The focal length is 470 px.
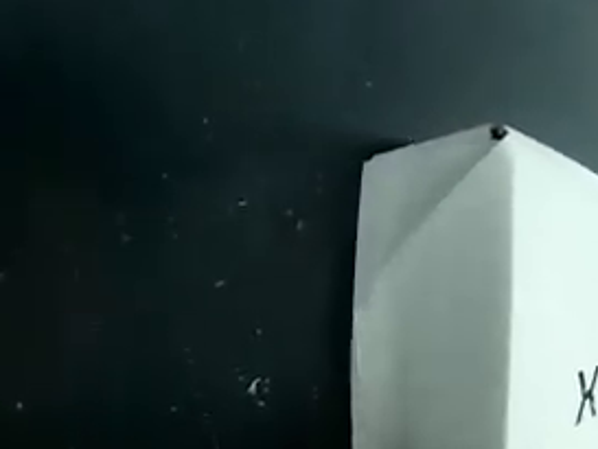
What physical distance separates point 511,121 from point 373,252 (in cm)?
8.2

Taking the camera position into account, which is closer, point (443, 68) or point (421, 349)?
point (421, 349)

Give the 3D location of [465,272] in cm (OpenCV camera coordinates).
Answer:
(3.4, 1.0, 9.1)

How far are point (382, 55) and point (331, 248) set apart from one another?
0.055m

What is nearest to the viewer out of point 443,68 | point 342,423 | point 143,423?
point 143,423

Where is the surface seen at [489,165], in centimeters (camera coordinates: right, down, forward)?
(3.8, -1.3, 9.0)

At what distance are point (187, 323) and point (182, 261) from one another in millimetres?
12

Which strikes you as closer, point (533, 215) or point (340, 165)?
point (533, 215)

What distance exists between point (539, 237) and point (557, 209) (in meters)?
0.011

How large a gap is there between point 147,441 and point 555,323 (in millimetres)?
94

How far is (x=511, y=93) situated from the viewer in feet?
0.496

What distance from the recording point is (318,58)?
11.2 centimetres

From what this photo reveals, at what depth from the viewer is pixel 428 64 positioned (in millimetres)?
130

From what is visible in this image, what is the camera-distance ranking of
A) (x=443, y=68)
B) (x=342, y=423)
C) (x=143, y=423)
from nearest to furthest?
(x=143, y=423) → (x=342, y=423) → (x=443, y=68)

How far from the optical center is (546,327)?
89mm

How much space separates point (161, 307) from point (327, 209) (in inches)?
1.78

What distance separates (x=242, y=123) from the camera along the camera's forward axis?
0.332ft

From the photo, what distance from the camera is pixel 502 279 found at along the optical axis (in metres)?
0.085

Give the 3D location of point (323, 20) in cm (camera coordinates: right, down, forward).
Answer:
(0.2, -5.2, 11.2)

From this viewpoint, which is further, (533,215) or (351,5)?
(351,5)

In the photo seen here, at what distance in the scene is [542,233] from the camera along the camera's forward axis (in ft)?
0.299

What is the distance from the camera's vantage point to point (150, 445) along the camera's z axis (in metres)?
0.085

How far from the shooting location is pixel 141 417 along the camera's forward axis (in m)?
0.085
